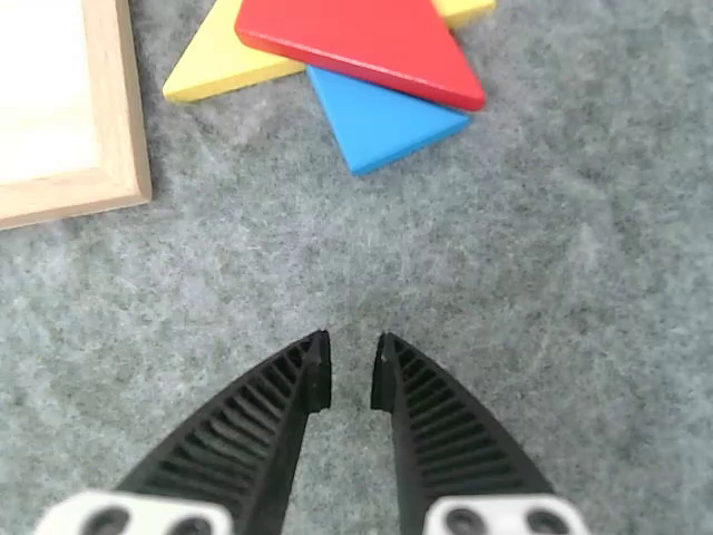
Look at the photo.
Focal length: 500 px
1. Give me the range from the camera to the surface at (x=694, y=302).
5.1 in
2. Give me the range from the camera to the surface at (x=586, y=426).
5.1 in
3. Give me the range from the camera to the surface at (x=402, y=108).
5.5 in
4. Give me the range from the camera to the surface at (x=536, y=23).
5.5 in
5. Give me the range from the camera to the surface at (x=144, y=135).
5.8 in
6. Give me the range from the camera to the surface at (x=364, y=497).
5.3 in
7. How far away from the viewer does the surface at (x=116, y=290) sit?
5.8 in
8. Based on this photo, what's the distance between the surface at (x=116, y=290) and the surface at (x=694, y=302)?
6.2 in
